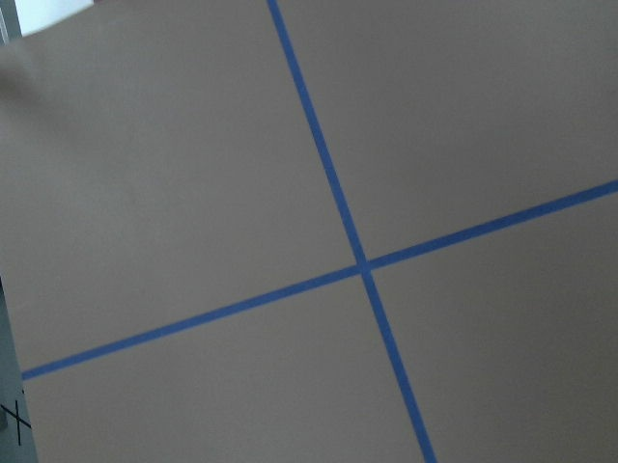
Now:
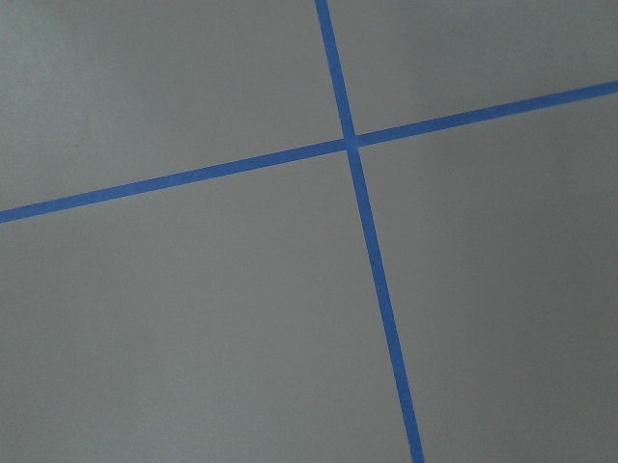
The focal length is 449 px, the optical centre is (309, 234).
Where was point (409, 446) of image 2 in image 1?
out of view
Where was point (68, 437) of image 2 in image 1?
out of view
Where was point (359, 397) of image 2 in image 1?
out of view
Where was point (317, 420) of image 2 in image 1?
out of view
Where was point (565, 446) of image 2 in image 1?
out of view
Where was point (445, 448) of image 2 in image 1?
out of view
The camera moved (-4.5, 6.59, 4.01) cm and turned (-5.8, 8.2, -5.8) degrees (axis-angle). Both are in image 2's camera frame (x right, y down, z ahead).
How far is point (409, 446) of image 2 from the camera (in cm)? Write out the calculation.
Match in image 1: out of view, so can't triangulate
Depth ≈ 36.5 cm
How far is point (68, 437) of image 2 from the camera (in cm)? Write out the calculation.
Match in image 1: out of view, so can't triangulate
Depth ≈ 37.5 cm
